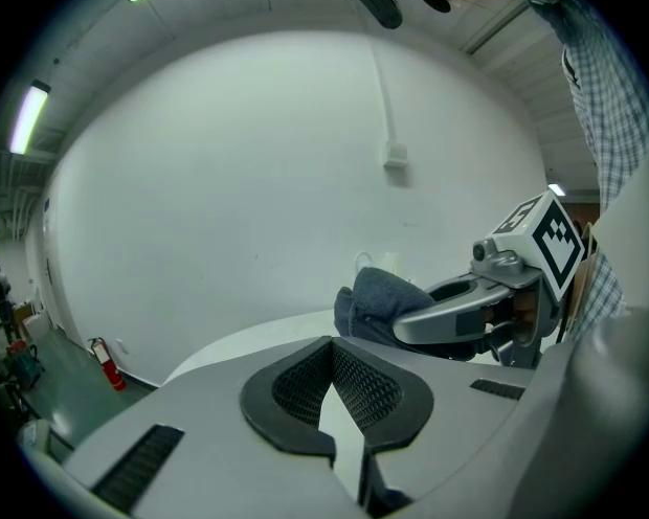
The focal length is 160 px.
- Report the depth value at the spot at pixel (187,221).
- Roughly 490 mm from the viewpoint.
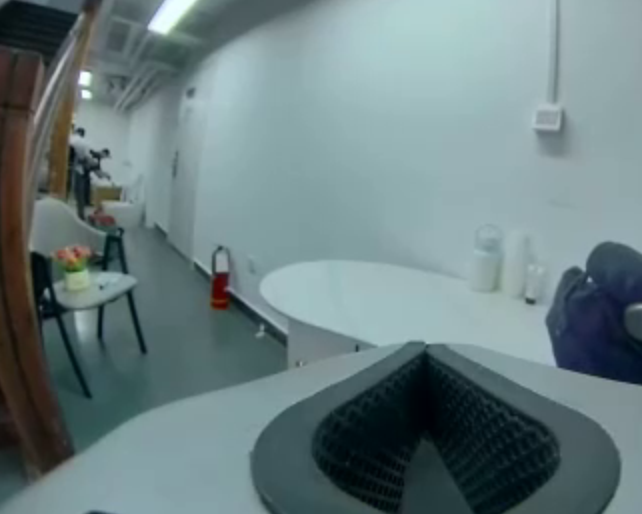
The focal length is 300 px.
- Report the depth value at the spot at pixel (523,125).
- Roughly 741 mm from the viewpoint.
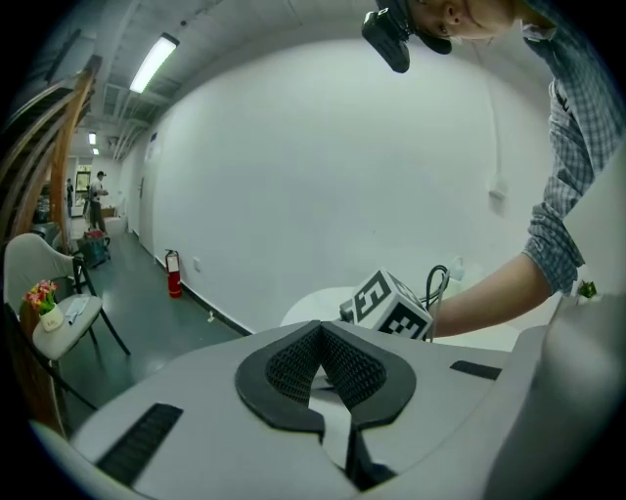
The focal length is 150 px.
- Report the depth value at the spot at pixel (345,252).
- Roughly 643 mm from the viewpoint.
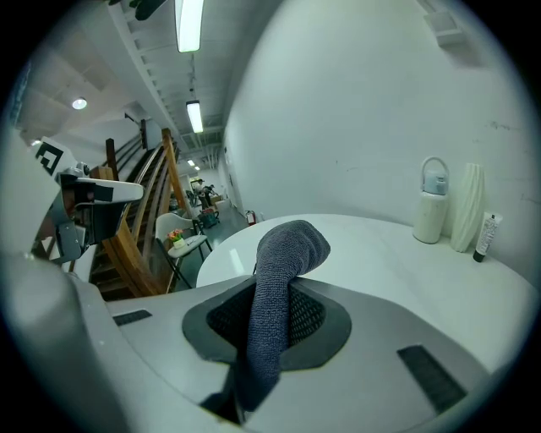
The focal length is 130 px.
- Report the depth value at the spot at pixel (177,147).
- Roughly 2909 mm from the viewpoint.
